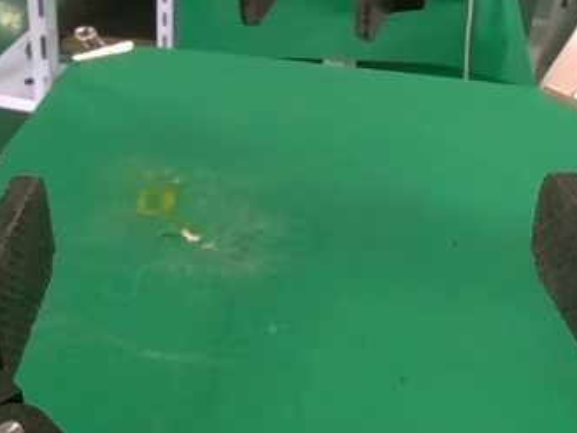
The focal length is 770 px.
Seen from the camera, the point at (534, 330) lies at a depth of 55.4 cm.
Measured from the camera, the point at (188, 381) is 48.6 cm away.
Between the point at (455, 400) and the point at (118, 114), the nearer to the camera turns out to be the point at (455, 400).
